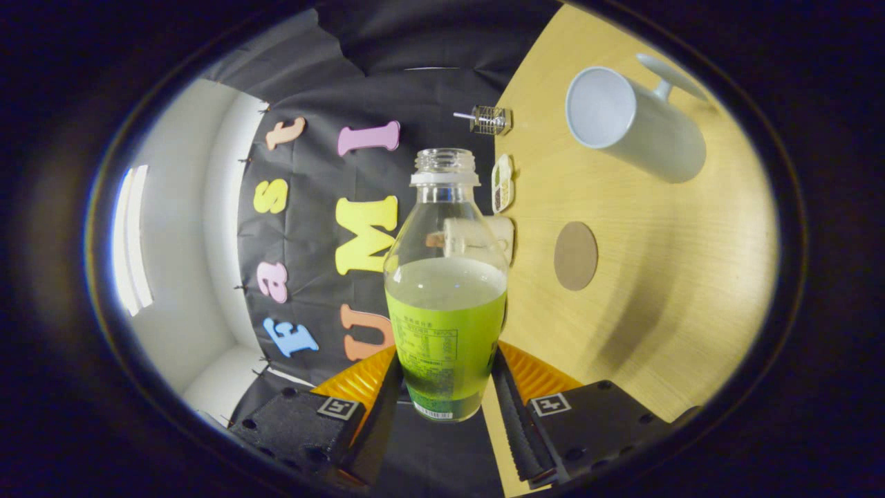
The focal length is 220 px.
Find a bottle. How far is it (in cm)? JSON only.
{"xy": [446, 265], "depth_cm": 8.7}
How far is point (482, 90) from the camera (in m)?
0.661
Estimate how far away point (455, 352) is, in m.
0.090
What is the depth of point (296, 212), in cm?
76.8
